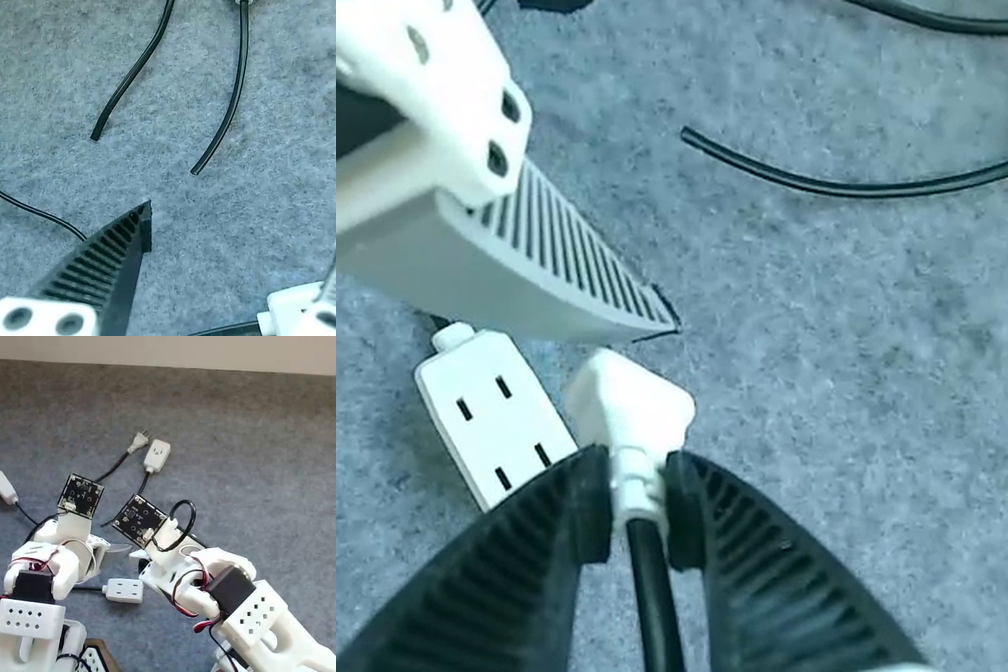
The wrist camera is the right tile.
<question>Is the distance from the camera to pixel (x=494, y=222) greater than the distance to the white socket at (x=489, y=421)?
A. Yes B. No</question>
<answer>B</answer>
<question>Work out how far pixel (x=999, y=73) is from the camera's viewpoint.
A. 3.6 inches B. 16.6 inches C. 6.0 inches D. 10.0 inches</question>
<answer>D</answer>
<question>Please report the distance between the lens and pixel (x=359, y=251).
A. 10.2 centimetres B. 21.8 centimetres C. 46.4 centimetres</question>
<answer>A</answer>
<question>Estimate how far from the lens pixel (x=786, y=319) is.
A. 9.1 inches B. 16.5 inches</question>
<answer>A</answer>
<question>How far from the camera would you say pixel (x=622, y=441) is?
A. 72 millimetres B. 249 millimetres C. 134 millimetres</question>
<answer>C</answer>
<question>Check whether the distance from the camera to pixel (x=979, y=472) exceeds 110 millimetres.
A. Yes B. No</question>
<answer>A</answer>
